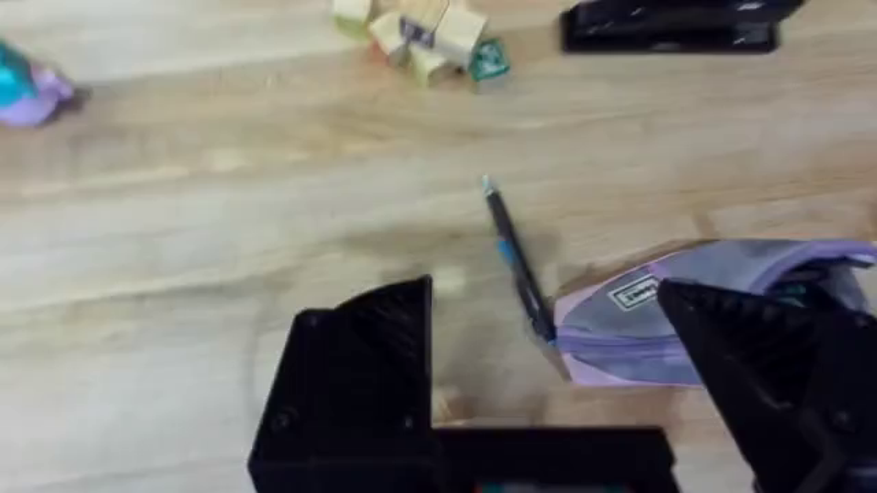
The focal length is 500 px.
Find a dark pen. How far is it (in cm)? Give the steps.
Pixel: (514, 260)
Opposite edges: (482, 181), (552, 344)
Size in pixels = sqrt((552 - 482)^2 + (344 - 181)^2) = 177 px
Physical size: about 14.4 cm
Depth = focal length * physical size / size in pixels = 500 * 14.4 / 177 = 40.7 cm
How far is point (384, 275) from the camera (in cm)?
40.4
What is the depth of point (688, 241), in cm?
41.3
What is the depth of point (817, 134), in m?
0.425
